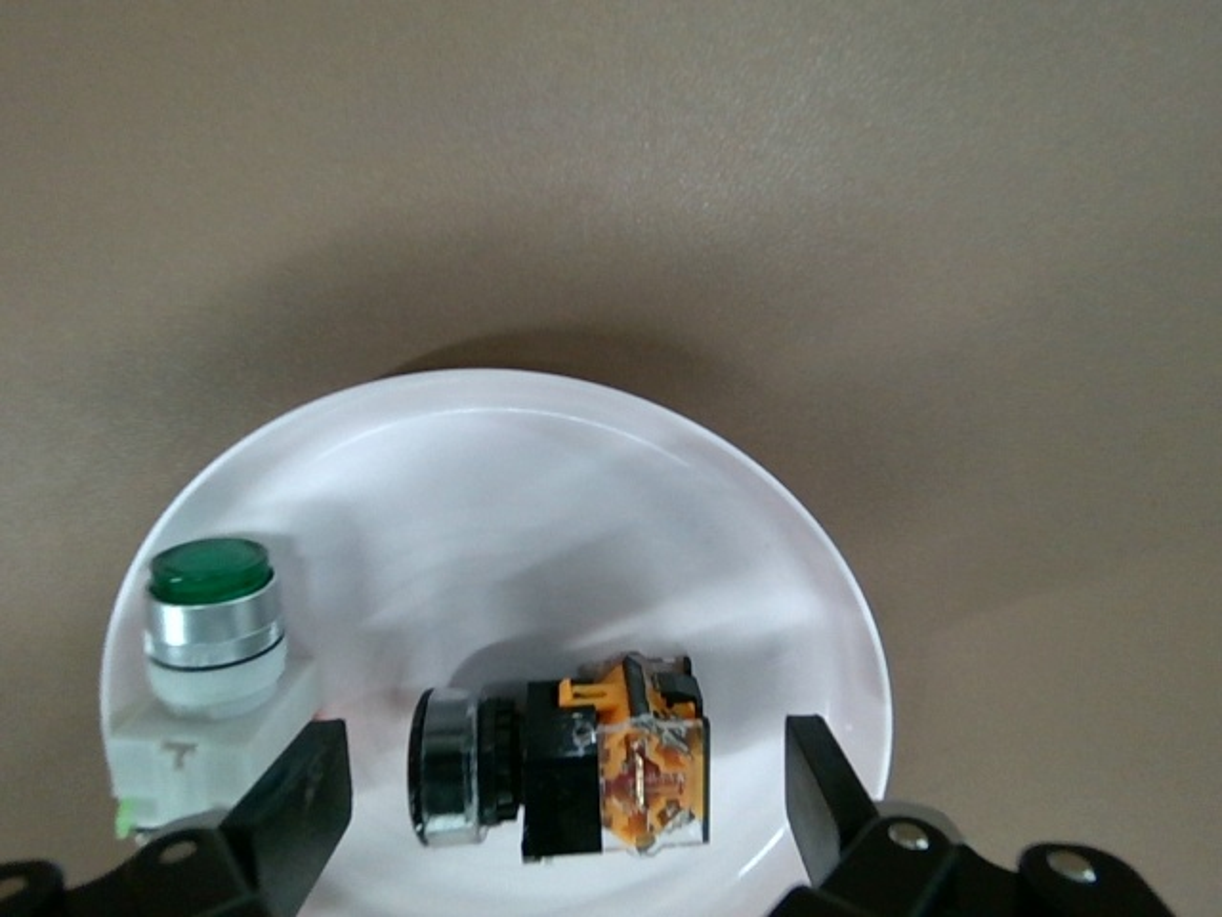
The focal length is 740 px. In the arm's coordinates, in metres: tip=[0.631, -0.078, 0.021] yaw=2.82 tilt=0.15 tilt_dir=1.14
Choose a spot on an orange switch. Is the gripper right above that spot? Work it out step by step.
Orange switch: at (575, 774)
Spot straight below the gripper: (568, 712)
Error right in the image: about 0.002 m
Error up in the image: about -0.012 m
Image right, in the arm's axes = (cos(yaw), sin(yaw)) = (cos(2.82), sin(2.82)) = (-0.949, 0.316)
Image up, in the arm's axes = (-sin(yaw), cos(yaw)) = (-0.316, -0.949)
Move = error right * image right + error up * image up = 0.002 * (-0.949, 0.316) + (-0.012) * (-0.316, -0.949) = (0.002, 0.012) m
Target = tip + move = (0.631, -0.078) + (0.002, 0.012) = (0.633, -0.066) m
Distance to move = sqrt(0.002^2 + 0.012^2) = 0.012 m
Lined up (within 0.02 m)? 0.012 < 0.02, so yes
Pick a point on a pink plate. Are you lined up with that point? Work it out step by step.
Pink plate: at (537, 497)
Spot straight below the gripper: (568, 712)
Error right in the image: about -0.008 m
Error up in the image: about 0.046 m
Image right, in the arm's axes = (cos(yaw), sin(yaw)) = (cos(2.82), sin(2.82)) = (-0.949, 0.316)
Image up, in the arm's axes = (-sin(yaw), cos(yaw)) = (-0.316, -0.949)
Move = error right * image right + error up * image up = -0.008 * (-0.949, 0.316) + 0.046 * (-0.316, -0.949) = (-0.007, -0.046) m
Target = tip + move = (0.631, -0.078) + (-0.007, -0.046) = (0.624, -0.124) m
Distance to move = sqrt((-0.007)^2 + (-0.046)^2) = 0.047 m
Lined up (within 0.02 m)? 0.047 >= 0.02, so no
